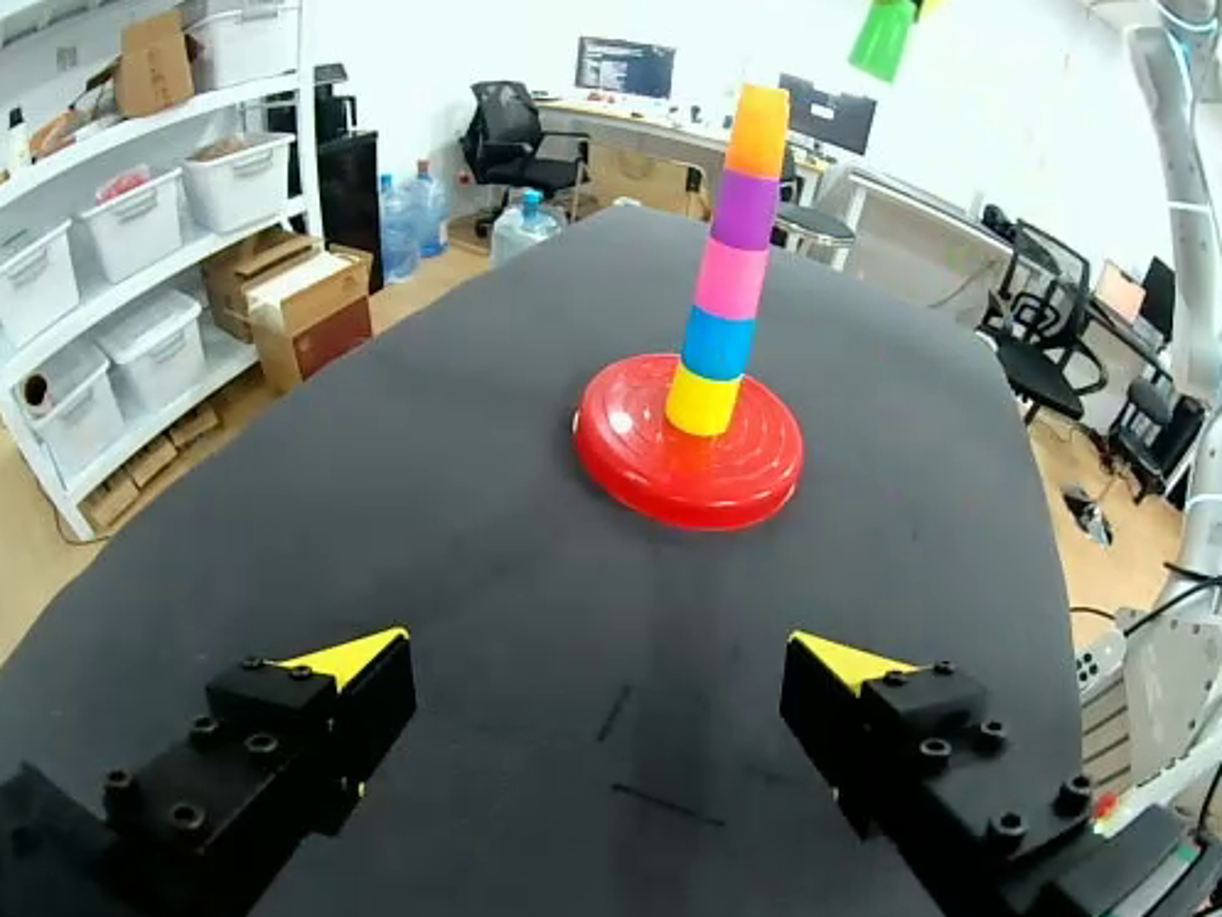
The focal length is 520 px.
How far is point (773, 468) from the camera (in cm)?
35.3
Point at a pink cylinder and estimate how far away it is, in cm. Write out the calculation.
Location: (731, 281)
Edge pixels: (699, 272), (761, 288)
Apparent span = √((761 - 699)² + (288 - 272)²) = 64 px
Actual span ≈ 3.9 cm
Depth = focal length · actual span / apparent span = 520 · 3.9 / 64 = 31.7 cm
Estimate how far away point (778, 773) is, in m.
0.214
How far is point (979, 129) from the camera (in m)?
1.750
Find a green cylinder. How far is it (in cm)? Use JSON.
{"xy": [883, 55], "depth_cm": 173.8}
